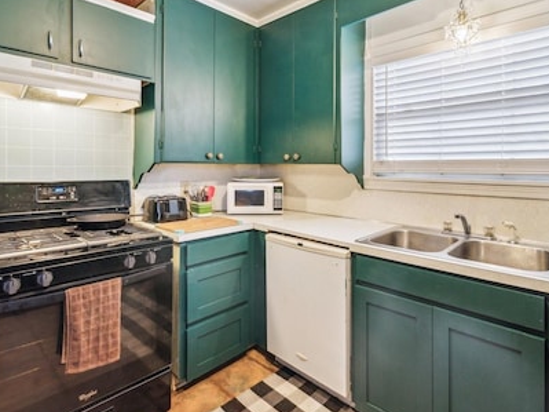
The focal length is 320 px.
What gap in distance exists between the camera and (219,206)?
2.83m

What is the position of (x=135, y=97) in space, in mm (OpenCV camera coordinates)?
(-808, -654, 1881)

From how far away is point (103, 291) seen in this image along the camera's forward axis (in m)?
1.52

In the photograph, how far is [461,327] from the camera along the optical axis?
4.28ft

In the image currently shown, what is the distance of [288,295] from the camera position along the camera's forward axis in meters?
2.01

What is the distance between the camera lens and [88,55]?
67.9 inches

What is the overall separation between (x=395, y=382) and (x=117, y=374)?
1292 mm

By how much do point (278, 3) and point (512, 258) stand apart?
7.49 ft

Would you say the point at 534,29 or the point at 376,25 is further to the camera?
the point at 376,25

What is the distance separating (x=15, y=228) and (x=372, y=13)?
237 cm

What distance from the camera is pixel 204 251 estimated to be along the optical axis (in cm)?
199

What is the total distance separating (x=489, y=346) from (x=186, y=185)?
2187 mm

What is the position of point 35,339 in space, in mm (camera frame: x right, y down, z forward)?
(-939, 512, 1405)

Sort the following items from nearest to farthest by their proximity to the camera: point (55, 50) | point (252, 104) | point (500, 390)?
point (500, 390)
point (55, 50)
point (252, 104)

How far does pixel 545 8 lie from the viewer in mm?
1372

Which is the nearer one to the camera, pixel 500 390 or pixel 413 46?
pixel 500 390

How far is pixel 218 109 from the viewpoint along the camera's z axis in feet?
7.93

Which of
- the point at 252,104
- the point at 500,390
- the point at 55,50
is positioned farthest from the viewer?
the point at 252,104

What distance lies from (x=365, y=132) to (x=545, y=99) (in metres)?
1.01

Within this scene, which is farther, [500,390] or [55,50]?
[55,50]

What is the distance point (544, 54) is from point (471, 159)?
0.62 meters

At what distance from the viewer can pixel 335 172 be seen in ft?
8.04

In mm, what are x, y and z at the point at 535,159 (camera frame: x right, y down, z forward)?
(1338, -245, 1526)
